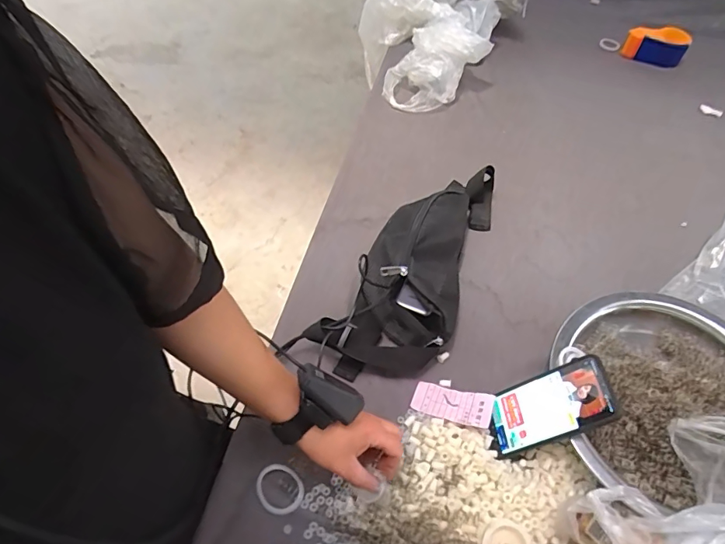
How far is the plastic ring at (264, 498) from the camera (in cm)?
51.7
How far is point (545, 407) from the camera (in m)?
0.536
